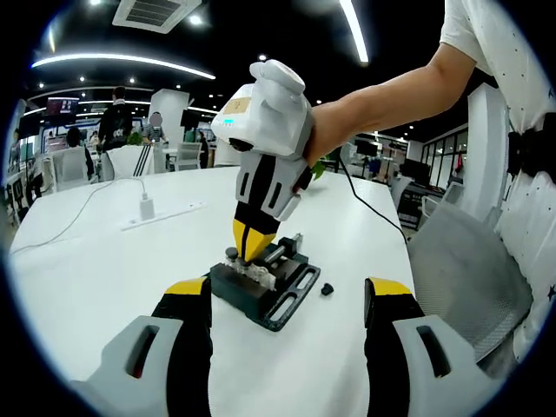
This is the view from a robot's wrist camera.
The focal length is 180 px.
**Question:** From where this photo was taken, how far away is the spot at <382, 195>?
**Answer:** ~109.6 cm

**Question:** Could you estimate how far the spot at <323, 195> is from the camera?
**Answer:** ~86.9 cm

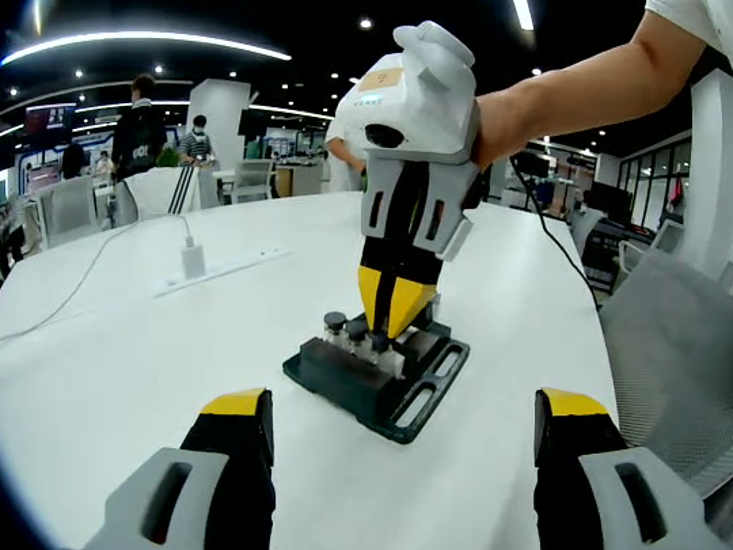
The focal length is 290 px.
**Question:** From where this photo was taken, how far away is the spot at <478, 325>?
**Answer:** ~35.0 cm

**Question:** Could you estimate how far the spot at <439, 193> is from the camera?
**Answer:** ~17.1 cm

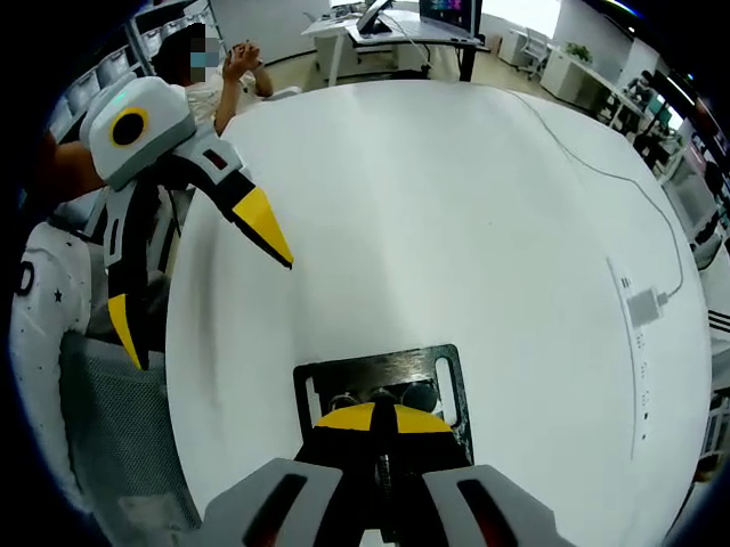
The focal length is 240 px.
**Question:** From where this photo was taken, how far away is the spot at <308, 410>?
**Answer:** ~17.8 cm

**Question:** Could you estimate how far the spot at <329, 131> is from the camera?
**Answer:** ~29.4 cm

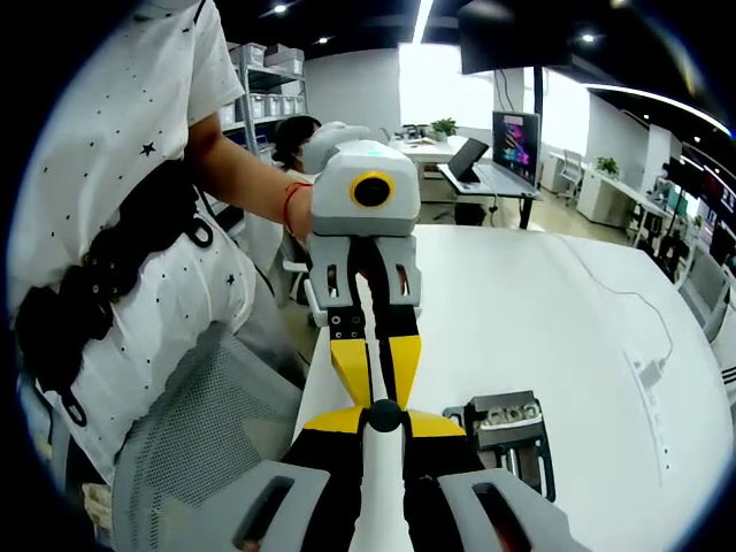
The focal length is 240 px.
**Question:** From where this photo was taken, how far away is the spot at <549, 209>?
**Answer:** ~246.6 cm

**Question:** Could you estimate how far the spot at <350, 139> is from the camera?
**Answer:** ~15.0 cm

